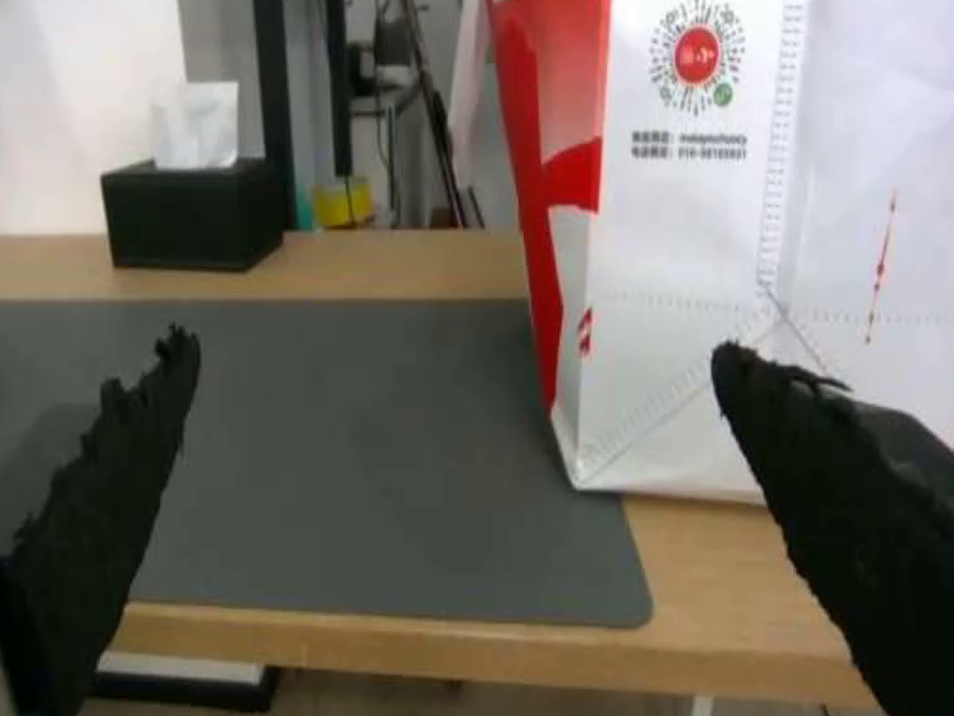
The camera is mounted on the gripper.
> Measure the black tissue box at <173, 219> to the bag at <753, 99>, straight line. Don't use digits.
six hundred sixty-five millimetres
> Longest side of the black tissue box at <173, 219> — how long? Don't use digits.
two hundred thirty-three millimetres
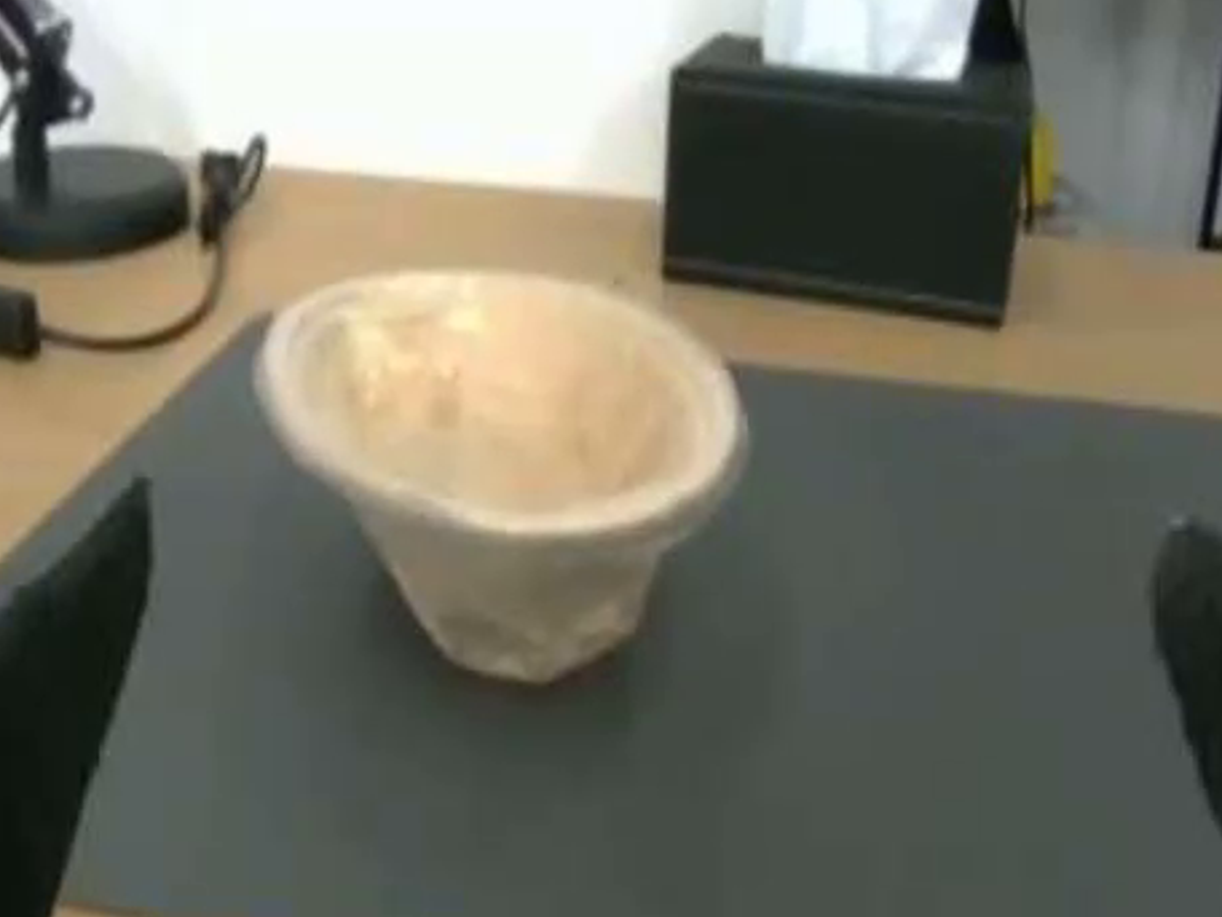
> Measure the bowl at <526, 433> to the tissue box at <858, 191>, straight line. Don't use digits.
two hundred ninety-eight millimetres
> Longest side of the tissue box at <858, 191> — how long? Don't use digits.
one hundred ninety-two millimetres
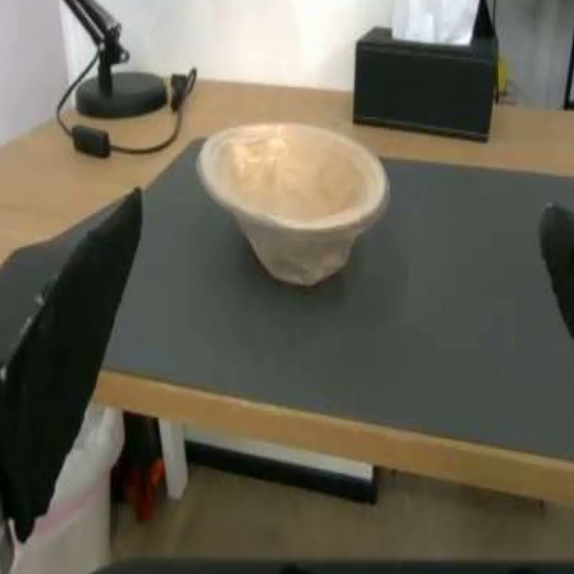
> Measure the bowl at <301, 187> to the tissue box at <412, 86>, straight line. Don't use digits.
two hundred ninety millimetres
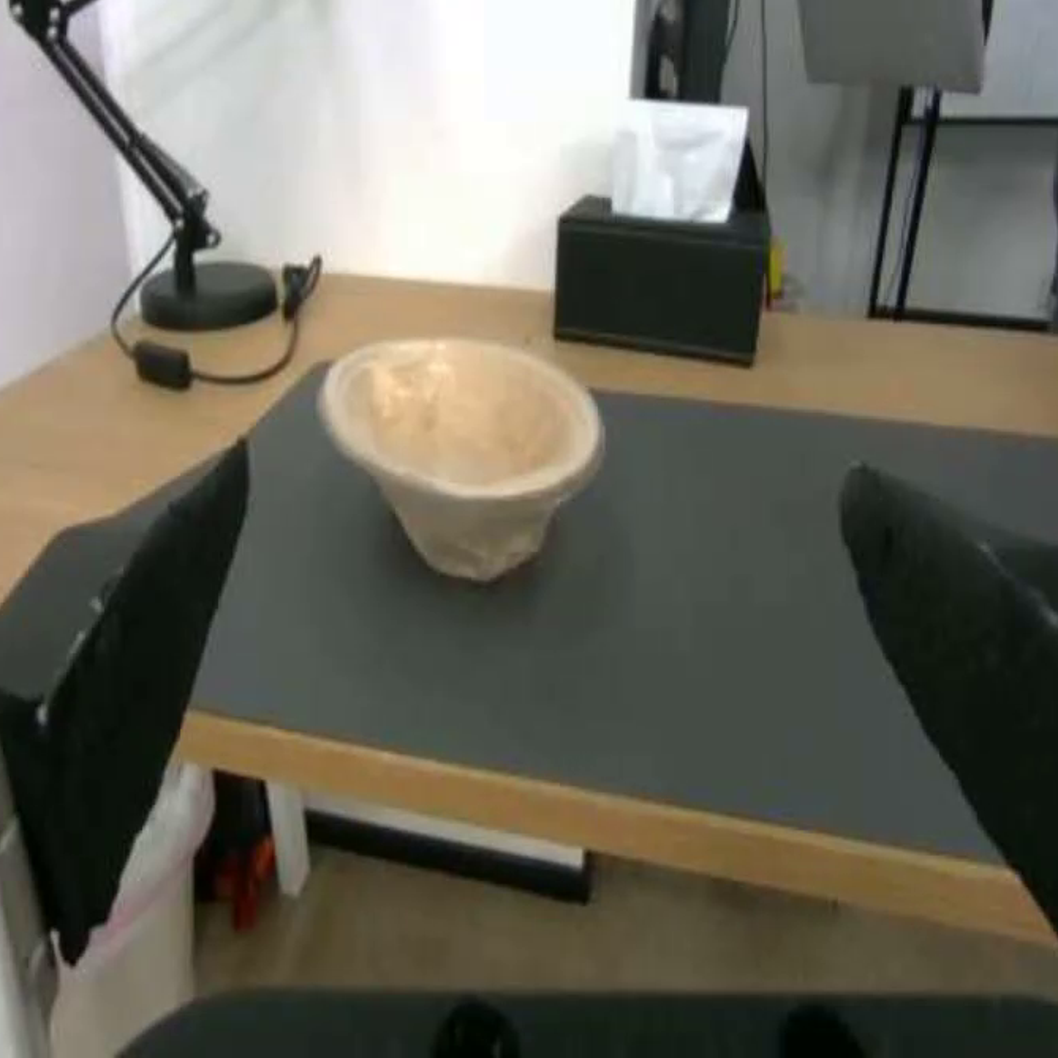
> Measure the tissue box at <644, 285> to the bowl at <476, 435>, straight line. Don't use digits.
two hundred ninety-one millimetres
